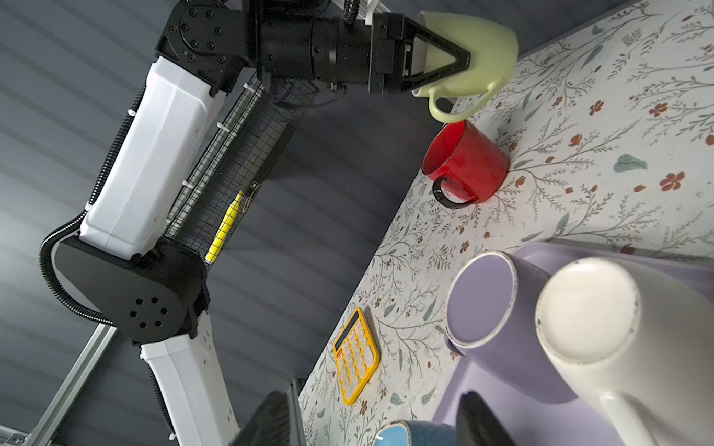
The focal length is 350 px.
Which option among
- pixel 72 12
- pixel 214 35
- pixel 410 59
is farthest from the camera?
pixel 72 12

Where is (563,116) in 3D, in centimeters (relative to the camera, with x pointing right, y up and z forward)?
(25.2, 12.2, 41.2)

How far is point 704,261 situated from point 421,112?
66.6 centimetres

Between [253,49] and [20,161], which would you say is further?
[20,161]

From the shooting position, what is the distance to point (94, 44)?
65.2 centimetres

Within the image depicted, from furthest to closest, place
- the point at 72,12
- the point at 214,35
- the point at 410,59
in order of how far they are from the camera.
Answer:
the point at 72,12 → the point at 410,59 → the point at 214,35

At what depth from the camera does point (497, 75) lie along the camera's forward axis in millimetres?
367

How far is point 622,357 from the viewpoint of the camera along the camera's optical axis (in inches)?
5.63

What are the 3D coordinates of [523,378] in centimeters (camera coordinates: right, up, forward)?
(11.8, -10.3, 24.7)

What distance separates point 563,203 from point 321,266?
54.4cm

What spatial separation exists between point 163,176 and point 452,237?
368 mm

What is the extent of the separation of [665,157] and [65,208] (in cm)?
87.8

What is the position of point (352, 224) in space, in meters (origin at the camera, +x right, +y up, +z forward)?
(-0.011, -0.002, 0.804)

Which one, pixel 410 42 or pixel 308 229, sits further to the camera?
pixel 308 229

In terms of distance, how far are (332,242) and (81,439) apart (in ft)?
1.937

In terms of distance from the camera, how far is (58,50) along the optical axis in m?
0.641

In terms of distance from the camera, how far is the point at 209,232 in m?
0.718

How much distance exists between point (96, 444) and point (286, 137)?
2.196ft

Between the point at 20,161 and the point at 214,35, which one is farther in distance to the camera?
the point at 20,161

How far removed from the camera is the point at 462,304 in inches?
10.79

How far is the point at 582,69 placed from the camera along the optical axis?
42.4cm

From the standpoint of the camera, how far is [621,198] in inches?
11.59

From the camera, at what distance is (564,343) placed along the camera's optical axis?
16.7 centimetres
